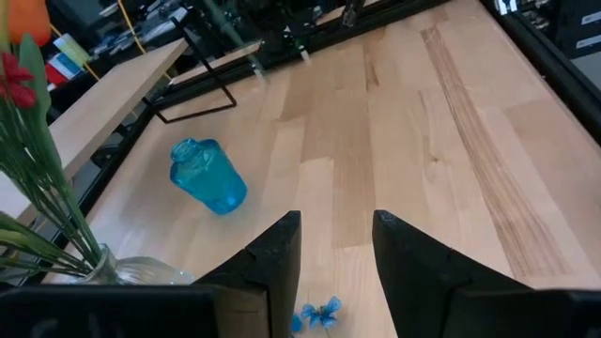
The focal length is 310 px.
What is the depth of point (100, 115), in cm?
40.5
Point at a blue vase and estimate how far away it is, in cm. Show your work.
Pixel: (205, 175)
Edge pixels: (177, 144), (238, 205)
Span in the image = √((238 − 177)² + (205 − 144)²) = 86 px
Actual span ≈ 10.4 cm
Depth = focal length × actual span / span in the image = 310 × 10.4 / 86 = 37.5 cm
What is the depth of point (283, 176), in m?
0.401
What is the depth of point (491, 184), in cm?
27.4
